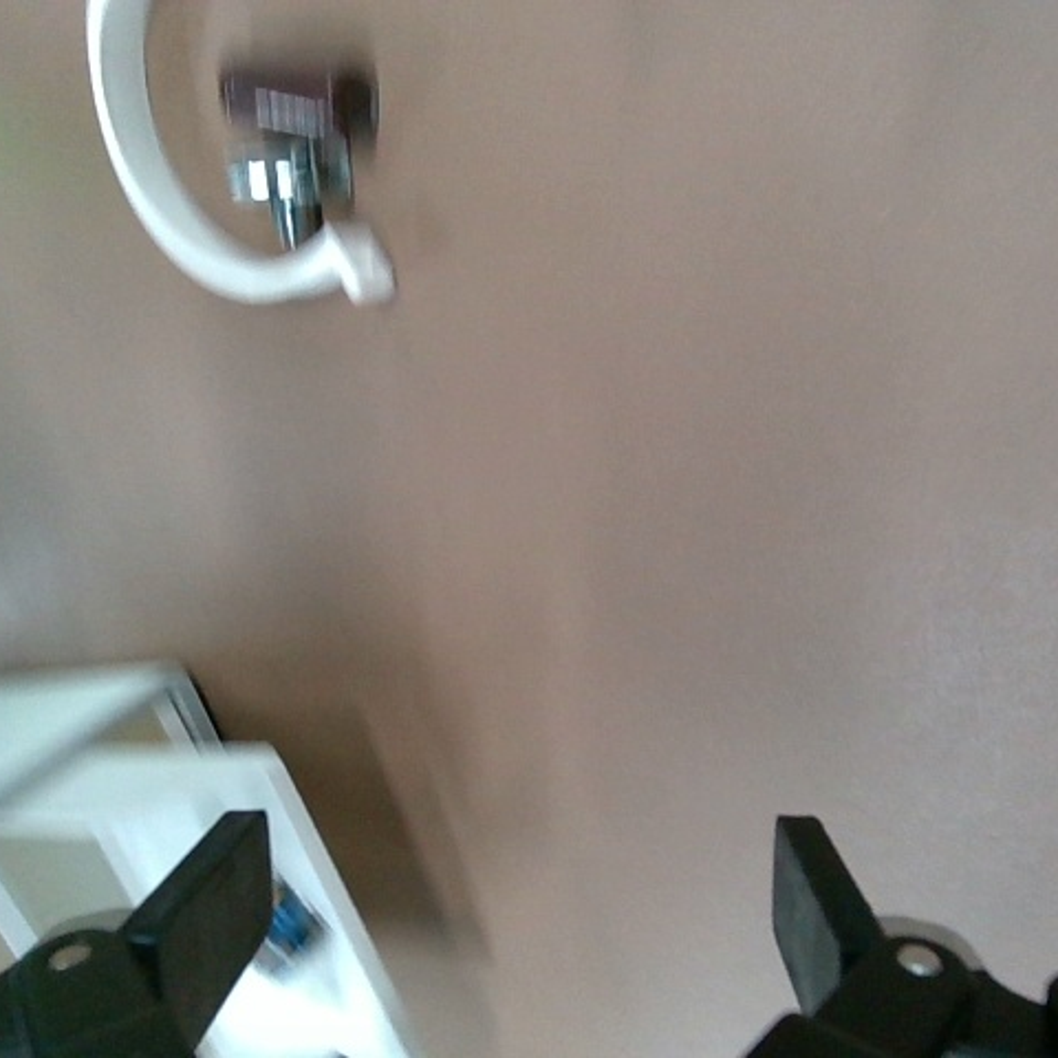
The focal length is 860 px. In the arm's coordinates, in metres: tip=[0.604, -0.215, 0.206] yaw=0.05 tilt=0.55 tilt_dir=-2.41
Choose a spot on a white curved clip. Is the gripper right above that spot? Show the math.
White curved clip: at (344, 258)
Spot straight below the gripper: (780, 489)
Error right in the picture ≈ -0.188 m
Error up in the picture ≈ 0.086 m
Picture right, in the arm's axes = (cos(yaw), sin(yaw)) = (cos(0.05), sin(0.05)) = (0.999, 0.050)
Picture up, in the arm's axes = (-sin(yaw), cos(yaw)) = (-0.050, 0.999)
Move = error right × picture right + error up × picture up = -0.188 × (0.999, 0.050) + 0.086 × (-0.050, 0.999) = (-0.192, 0.077) m
Target = tip + move = (0.604, -0.215) + (-0.192, 0.077) = (0.412, -0.138) m
Length of the move = √((-0.192)² + 0.077²) = 0.207 m
Lined up (within 0.02 m)? 0.207 ≥ 0.02, so no
